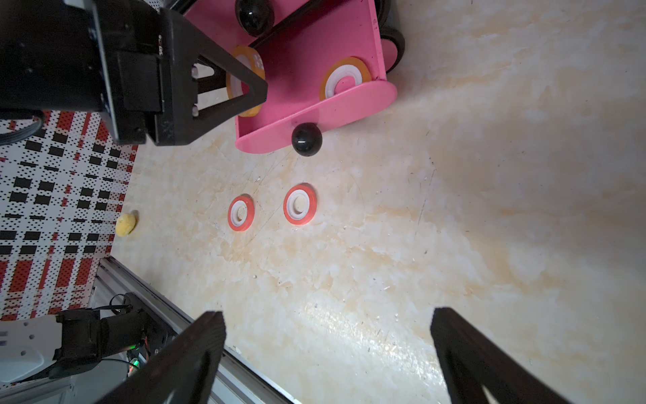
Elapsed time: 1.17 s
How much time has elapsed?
1.17 seconds
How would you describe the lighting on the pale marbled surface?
The light is fairly soft, with a faint glare near the bottom and dim shadows elsewhere.
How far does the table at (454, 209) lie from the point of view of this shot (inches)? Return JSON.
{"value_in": 9.1}
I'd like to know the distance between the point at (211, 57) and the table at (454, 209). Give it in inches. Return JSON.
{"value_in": 9.5}
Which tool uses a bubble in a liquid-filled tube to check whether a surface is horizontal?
A spirit level
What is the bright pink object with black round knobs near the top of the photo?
It is an open pink container, like a small box or cart, with ring-shaped items inside.
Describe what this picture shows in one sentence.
A black robot gripper reaches over a pink container holding tape-like rings, with two more reddish rings lying on a pale marbled surface.
